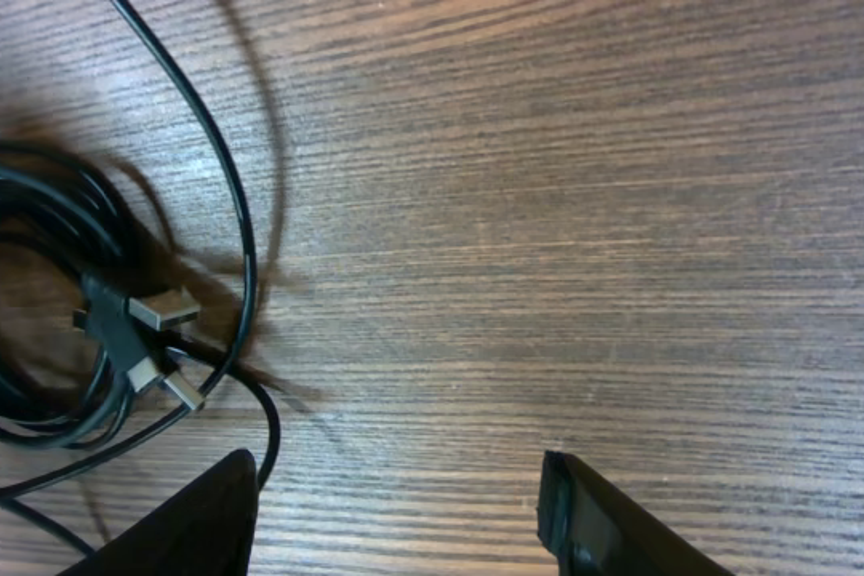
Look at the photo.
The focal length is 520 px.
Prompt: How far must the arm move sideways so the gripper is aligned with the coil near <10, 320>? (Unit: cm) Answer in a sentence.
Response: The horizontal offset in the image from the tool tip to the coil near <10, 320> is 14.6 cm to the left.

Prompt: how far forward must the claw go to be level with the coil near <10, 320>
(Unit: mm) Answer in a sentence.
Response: Looking down the gripper's axis, the fingertips are behind the coil near <10, 320> by 94 mm.

